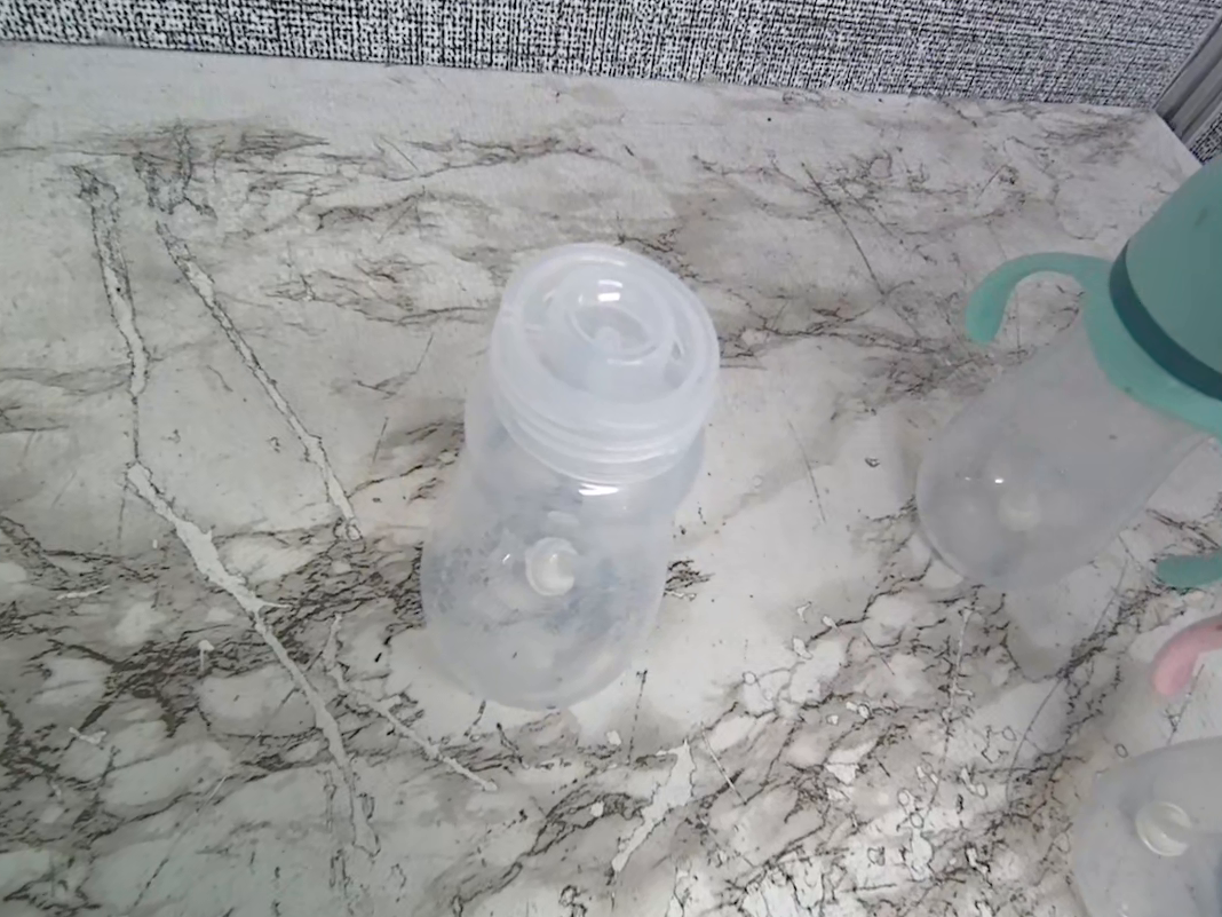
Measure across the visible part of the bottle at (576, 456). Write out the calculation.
Physical size ~ 12.9 cm
Opposite edges: (506, 703), (635, 254)
Apparent size = sqrt((635 - 506)**2 + (703 - 254)**2) = 467 px
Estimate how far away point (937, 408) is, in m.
0.38
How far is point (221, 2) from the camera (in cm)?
38.7
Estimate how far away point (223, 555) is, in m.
0.25
